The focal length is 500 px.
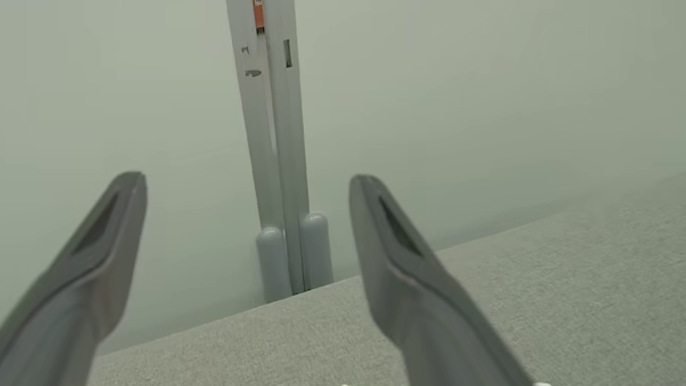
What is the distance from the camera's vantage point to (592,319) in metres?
0.38

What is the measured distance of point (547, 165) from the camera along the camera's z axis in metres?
0.90

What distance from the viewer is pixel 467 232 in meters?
0.89

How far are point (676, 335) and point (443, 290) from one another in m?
0.36

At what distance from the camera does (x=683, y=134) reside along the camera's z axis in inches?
40.44

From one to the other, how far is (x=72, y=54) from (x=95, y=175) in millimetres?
149

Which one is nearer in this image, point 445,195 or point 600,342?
point 600,342

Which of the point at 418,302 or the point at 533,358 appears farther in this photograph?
the point at 533,358

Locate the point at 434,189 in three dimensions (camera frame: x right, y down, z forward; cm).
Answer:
(13.7, -0.7, 81.0)

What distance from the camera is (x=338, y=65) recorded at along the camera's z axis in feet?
2.08

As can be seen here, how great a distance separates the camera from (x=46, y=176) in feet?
1.70

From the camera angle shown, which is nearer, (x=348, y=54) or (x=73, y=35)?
(x=73, y=35)

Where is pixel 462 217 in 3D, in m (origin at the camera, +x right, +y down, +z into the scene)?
(0.190, 0.038, 0.869)

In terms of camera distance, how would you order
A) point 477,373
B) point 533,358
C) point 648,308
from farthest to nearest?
point 648,308, point 533,358, point 477,373

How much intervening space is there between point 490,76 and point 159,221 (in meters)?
0.51

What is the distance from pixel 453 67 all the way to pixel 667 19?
396 mm

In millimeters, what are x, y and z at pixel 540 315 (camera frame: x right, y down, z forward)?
(135, 85, 387)

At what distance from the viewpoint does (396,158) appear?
2.453 ft

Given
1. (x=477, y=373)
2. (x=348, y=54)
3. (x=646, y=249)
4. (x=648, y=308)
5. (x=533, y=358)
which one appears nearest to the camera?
(x=477, y=373)

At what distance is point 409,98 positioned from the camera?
2.322 ft

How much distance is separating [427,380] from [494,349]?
0.01m

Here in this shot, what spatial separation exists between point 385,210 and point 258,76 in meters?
0.53

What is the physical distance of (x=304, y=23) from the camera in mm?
586
